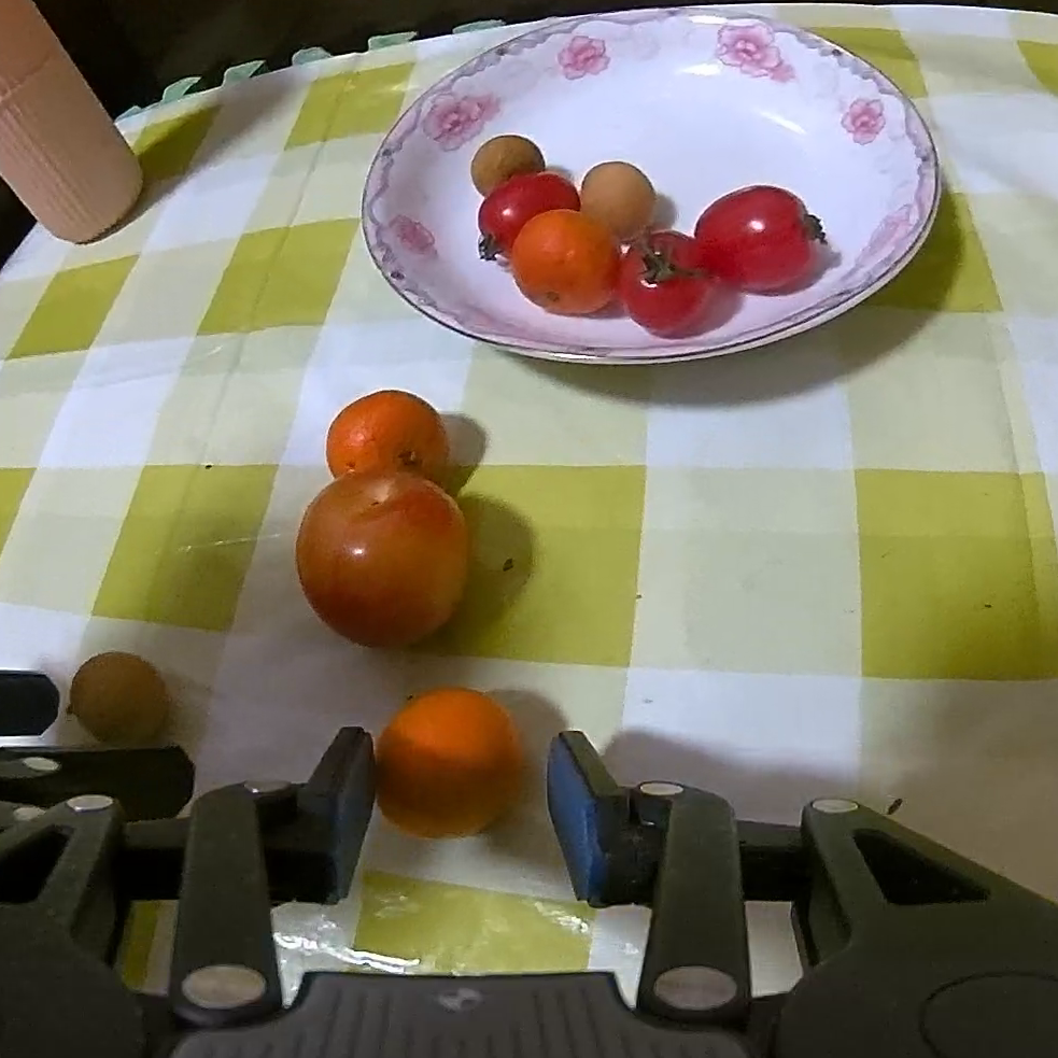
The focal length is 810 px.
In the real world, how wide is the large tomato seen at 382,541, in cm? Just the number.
4.2
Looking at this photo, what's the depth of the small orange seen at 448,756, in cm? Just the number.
14.1
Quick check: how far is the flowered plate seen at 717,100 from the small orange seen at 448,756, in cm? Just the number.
25.1
